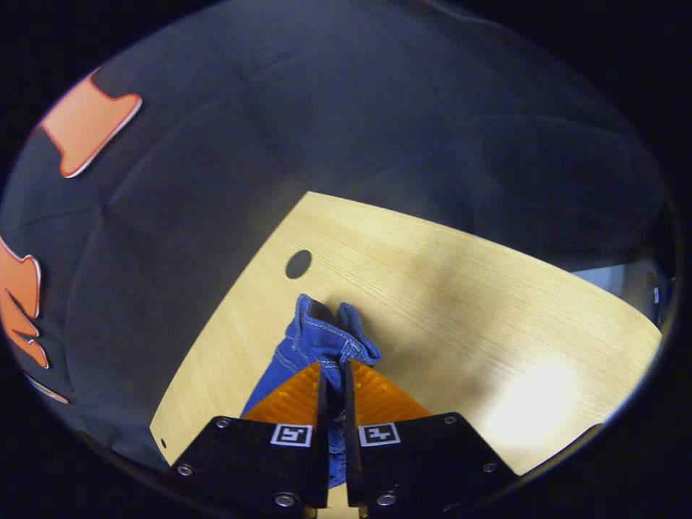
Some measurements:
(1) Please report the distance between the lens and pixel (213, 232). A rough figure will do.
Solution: Roughly 12 inches.
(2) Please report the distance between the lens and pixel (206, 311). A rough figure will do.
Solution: Roughly 14 inches.
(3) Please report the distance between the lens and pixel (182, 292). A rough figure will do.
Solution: Roughly 12 inches.
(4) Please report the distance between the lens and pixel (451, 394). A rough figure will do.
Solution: Roughly 5 inches.
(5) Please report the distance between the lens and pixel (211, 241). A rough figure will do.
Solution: Roughly 12 inches.
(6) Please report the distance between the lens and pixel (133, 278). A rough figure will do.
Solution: Roughly 9 inches.
